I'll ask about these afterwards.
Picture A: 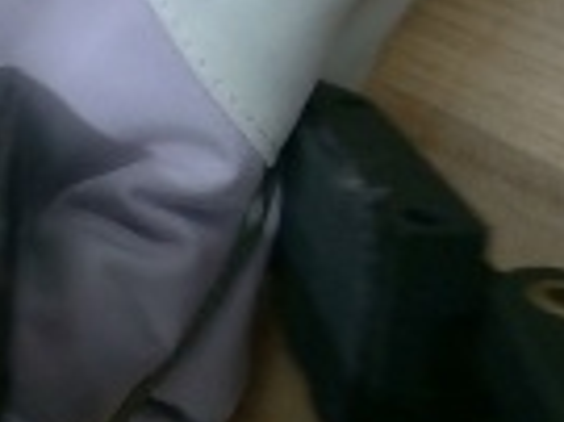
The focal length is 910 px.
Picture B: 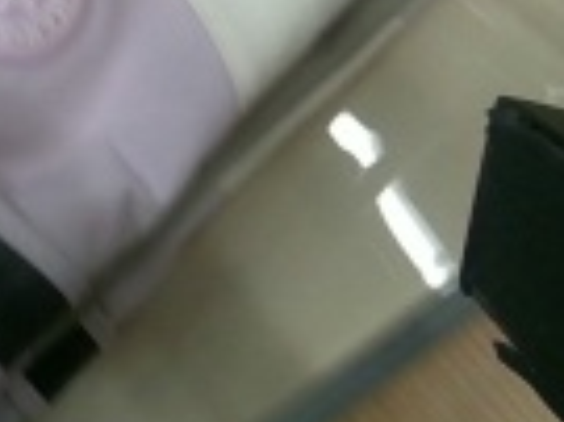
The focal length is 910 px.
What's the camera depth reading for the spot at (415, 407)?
about 8.4 inches
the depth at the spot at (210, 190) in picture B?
about 8.2 inches
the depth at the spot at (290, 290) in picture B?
about 8.6 inches
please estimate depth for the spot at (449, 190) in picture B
about 9.1 inches
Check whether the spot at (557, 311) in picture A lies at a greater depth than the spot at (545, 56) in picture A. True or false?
false
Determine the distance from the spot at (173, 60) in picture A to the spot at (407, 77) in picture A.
about 1.7 inches
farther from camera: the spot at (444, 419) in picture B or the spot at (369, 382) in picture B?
the spot at (444, 419) in picture B
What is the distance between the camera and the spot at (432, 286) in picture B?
about 8.7 inches
